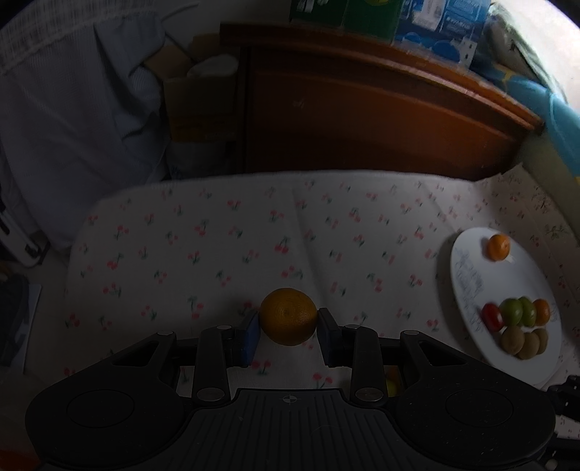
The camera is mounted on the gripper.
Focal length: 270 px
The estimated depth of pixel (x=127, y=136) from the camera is 38.5 cm.
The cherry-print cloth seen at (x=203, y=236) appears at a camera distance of 23.7 cm.
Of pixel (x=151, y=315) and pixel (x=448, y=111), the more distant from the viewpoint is pixel (x=448, y=111).
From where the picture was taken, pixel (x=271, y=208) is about 26.8 cm away.
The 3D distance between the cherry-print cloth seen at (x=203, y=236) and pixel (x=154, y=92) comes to 32.5 cm.
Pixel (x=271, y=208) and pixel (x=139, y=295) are 15.0 cm apart.
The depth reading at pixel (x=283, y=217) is 26.3 cm.
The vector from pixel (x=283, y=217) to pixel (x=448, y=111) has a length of 27.3 cm.
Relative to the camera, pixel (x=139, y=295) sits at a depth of 19.3 cm.
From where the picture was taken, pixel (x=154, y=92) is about 36.3 cm away.
